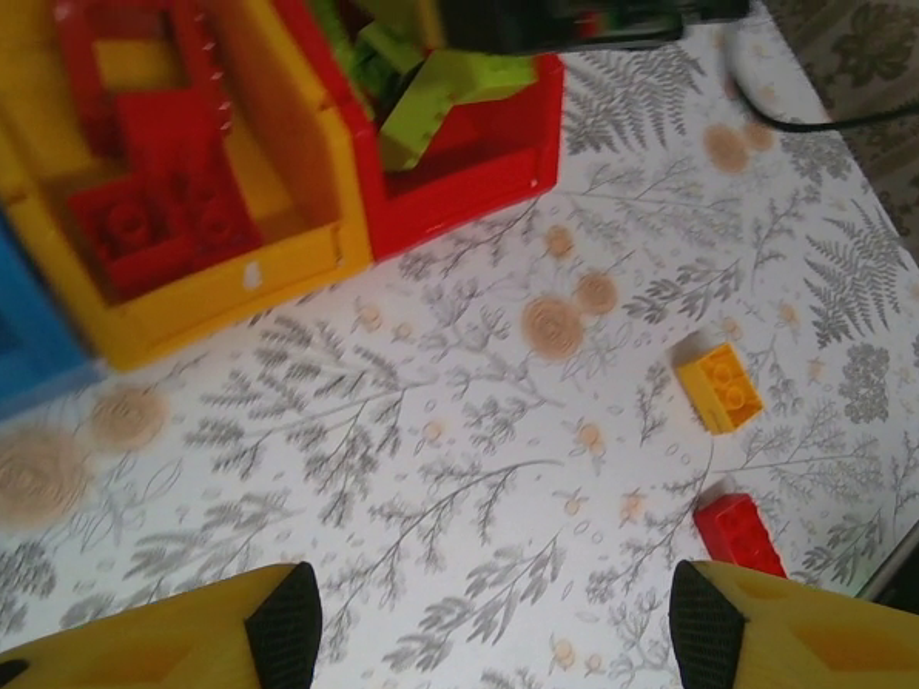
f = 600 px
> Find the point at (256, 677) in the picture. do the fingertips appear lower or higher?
higher
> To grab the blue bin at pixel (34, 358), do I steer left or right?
left
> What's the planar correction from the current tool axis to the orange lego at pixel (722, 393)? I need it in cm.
14.4 right, 10.2 down
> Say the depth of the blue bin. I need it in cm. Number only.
20.0
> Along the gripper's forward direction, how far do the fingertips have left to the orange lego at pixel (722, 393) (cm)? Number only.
25.7
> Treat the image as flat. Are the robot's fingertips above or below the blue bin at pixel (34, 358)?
below
